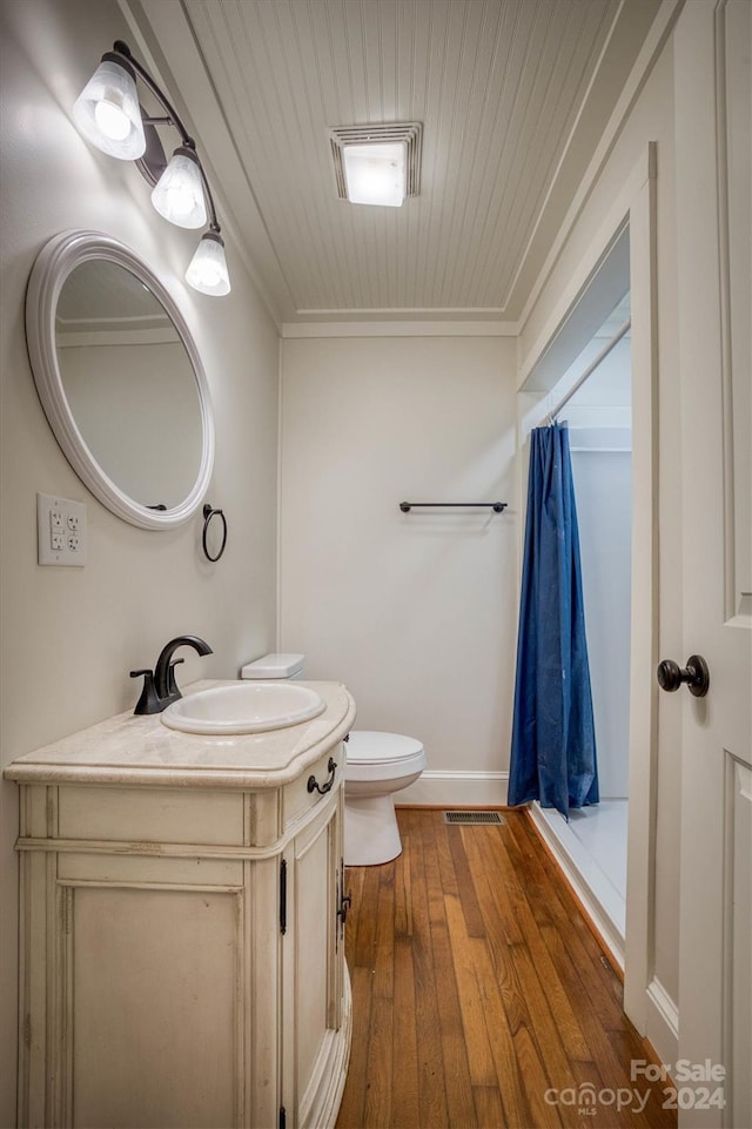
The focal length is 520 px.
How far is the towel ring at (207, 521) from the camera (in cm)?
162.4
